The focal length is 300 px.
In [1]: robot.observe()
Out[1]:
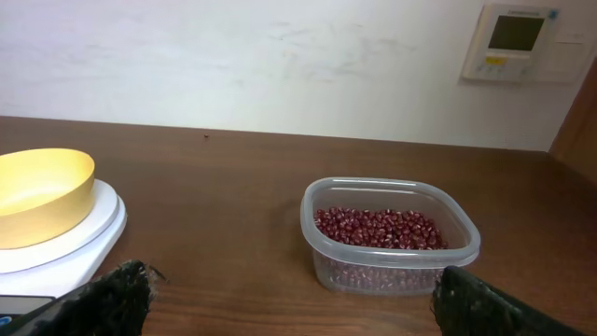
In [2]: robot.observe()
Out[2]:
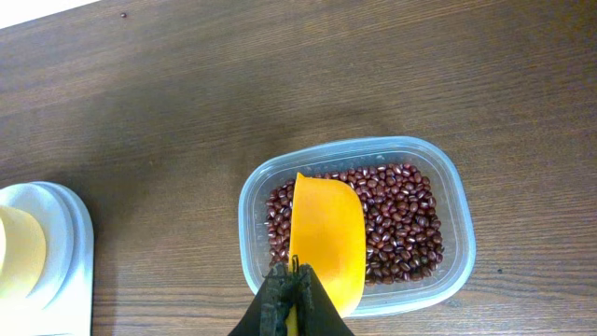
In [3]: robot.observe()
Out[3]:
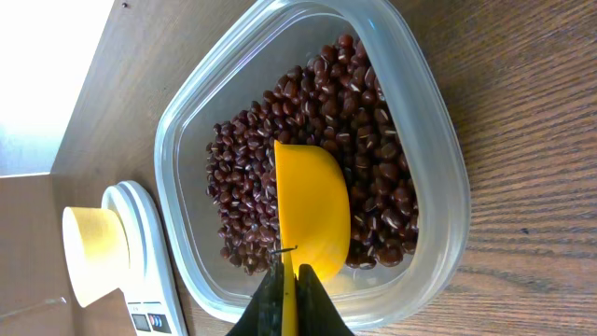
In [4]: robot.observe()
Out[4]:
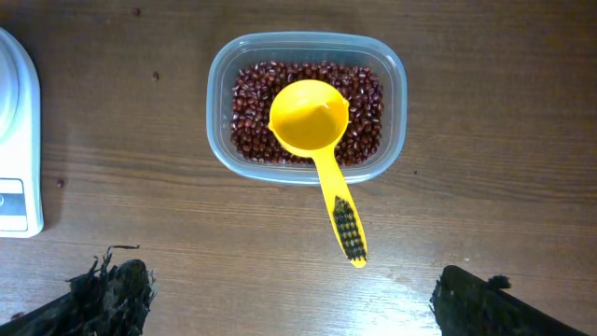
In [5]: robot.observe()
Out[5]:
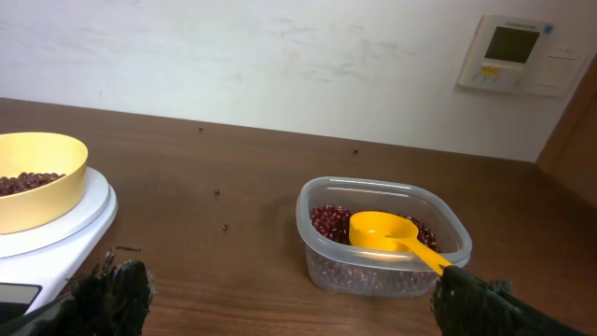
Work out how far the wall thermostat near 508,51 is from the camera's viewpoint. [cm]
Approximately 54.8 cm.
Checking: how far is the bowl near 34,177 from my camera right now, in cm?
Approximately 30.8 cm.
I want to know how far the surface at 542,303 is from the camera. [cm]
Approximately 32.0 cm.
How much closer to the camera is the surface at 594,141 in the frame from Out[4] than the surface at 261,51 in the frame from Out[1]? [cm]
24.0 cm.
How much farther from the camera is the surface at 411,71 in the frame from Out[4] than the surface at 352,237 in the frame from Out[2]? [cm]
19.9 cm.
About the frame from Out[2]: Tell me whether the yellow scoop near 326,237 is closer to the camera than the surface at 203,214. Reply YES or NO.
YES.
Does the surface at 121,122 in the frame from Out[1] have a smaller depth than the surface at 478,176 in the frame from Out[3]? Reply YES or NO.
NO.
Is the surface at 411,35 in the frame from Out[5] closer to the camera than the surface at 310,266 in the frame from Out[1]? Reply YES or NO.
NO.
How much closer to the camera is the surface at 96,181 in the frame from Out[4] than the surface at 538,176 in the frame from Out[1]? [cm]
22.5 cm.
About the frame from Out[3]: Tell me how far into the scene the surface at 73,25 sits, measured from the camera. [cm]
Approximately 46.1 cm.
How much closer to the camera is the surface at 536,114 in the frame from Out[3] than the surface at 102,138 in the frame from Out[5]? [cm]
38.3 cm.
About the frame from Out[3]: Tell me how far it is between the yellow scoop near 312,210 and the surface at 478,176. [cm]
Approximately 7.5 cm.
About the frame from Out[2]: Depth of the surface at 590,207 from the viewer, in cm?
Approximately 24.7 cm.
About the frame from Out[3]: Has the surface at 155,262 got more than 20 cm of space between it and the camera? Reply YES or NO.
YES.
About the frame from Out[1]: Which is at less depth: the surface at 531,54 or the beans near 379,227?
The beans near 379,227.
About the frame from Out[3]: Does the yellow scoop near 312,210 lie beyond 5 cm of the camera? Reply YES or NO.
YES.
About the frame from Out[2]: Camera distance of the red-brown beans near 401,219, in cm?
Approximately 23.6 cm.
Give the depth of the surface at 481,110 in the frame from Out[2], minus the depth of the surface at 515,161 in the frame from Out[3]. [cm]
16.1 cm.
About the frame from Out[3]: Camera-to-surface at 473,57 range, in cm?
Approximately 12.9 cm.
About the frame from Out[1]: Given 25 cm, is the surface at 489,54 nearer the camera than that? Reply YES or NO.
NO.
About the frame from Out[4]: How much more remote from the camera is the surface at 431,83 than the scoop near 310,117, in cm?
Approximately 5.5 cm.
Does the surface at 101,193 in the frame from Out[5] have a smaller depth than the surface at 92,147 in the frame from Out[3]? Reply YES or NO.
YES.
